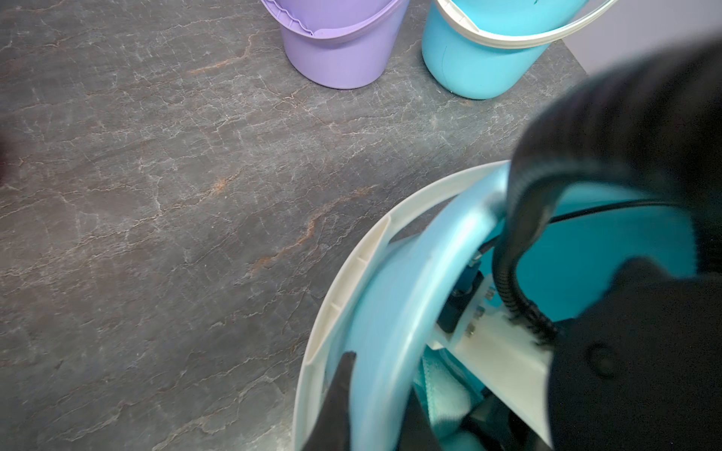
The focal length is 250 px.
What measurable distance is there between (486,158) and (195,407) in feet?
1.418

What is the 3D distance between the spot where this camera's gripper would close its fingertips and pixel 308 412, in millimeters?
50

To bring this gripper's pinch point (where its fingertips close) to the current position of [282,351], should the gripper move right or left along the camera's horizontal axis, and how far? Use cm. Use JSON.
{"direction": "left", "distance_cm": 7.9}

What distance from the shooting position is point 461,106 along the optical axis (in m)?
0.403

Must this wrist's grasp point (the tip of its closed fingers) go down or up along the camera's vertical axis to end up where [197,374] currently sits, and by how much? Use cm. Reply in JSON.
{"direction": "down", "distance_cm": 7.7}

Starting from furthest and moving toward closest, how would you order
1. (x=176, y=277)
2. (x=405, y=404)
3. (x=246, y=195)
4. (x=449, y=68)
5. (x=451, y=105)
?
(x=451, y=105) > (x=449, y=68) > (x=246, y=195) > (x=176, y=277) > (x=405, y=404)

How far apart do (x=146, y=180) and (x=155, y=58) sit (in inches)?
6.79

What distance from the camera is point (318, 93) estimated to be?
361 mm

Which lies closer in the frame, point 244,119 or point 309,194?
point 309,194

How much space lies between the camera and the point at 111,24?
34.1 centimetres

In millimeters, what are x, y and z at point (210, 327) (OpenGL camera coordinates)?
(-146, -93, -240)

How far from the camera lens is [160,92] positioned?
31.8 centimetres

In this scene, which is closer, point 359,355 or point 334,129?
point 359,355

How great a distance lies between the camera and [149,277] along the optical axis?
246mm

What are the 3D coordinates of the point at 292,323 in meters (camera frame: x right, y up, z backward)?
(-0.072, -0.094, -0.254)

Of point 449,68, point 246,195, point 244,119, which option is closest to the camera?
point 246,195

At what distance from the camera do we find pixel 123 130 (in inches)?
11.53

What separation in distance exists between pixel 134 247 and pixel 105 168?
9.5cm

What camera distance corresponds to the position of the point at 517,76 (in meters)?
0.378

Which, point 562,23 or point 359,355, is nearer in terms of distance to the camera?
point 359,355

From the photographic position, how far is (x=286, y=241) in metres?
0.281

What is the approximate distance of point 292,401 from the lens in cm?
23.1

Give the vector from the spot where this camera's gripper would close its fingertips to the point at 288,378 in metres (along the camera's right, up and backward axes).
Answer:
(-0.071, -0.086, -0.142)

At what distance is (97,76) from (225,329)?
334 millimetres

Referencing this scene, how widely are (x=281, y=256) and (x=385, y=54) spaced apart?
288 millimetres

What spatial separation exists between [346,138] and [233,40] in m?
0.220

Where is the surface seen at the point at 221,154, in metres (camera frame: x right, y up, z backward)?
(-0.171, 0.076, -0.303)
